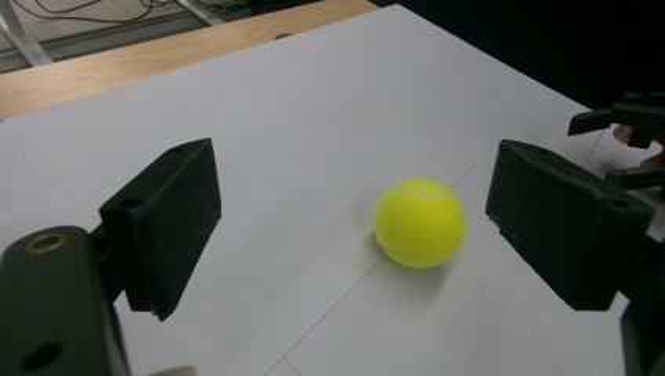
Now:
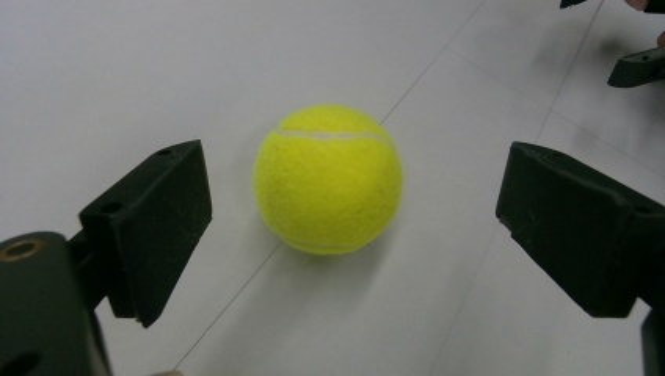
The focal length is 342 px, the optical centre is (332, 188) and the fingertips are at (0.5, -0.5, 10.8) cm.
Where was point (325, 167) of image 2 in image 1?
[428, 209]
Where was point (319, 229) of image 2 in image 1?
[420, 244]
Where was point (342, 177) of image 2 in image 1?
[437, 216]
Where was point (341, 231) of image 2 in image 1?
[432, 247]
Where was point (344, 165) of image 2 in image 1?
[438, 209]
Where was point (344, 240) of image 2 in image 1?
[432, 254]
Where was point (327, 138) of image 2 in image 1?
[428, 195]
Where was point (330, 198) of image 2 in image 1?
[429, 226]
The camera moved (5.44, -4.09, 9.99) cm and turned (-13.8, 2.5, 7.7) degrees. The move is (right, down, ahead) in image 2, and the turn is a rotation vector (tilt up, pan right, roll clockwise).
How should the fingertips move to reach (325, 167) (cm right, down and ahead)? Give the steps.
Same point in image 1: (428, 209)
Lens distortion: small
Corrected for the turn = (428, 209) rotated by (13.8, -2.5, -7.7) degrees = (410, 114)
Disparity in x = 410 - 325 = 85 px
Pixels from centre = 410 - 332 = 78 px
Depth = (focal length · move right - pixels from centre · move ahead) / disparity = (342 · 5.44 - 78 · 9.99) / 85 = (1860.48 - 779.22) / 85 = 1081.26 / 85 = 12.7 cm
Right of the camera = (x - centre x) · depth / focal length = (325 - 332) · 12.7 / 342 = -0.3 cm
Down from the camera = (y - centre y) · depth / focal length = (167 - 188) · 12.7 / 342 = -0.8 cm
Offset = (right, down, depth) - fingertips = (-0.3, -0.8, 12.7) - (0.5, -0.5, 10.8) = (-0.8, -0.3, 1.9) cm
Would the fingertips close on that exact spot? no
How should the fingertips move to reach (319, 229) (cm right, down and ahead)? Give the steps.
Same point in image 1: (420, 244)
Lens distortion: small
Corrected for the turn = (420, 244) rotated by (13.8, -2.5, -7.7) degrees = (405, 150)
Disparity in x = 405 - 319 = 86 px
Pixels from centre = 405 - 332 = 73 px
Depth = (focal length · move right - pixels from centre · move ahead) / disparity = (342 · 5.44 - 73 · 9.99) / 86 = (1860.48 - 729.27) / 86 = 1131.21 / 86 = 13.2 cm
Right of the camera = (x - centre x) · depth / focal length = (319 - 332) · 13.2 / 342 = -0.5 cm
Down from the camera = (y - centre y) · depth / focal length = (229 - 188) · 13.2 / 342 = 1.6 cm
Offset = (right, down, depth) - fingertips = (-0.5, 1.6, 13.2) - (0.5, -0.5, 10.8) = (-1.0, 2.1, 2.4) cm
Would the fingertips close on that exact spot? no
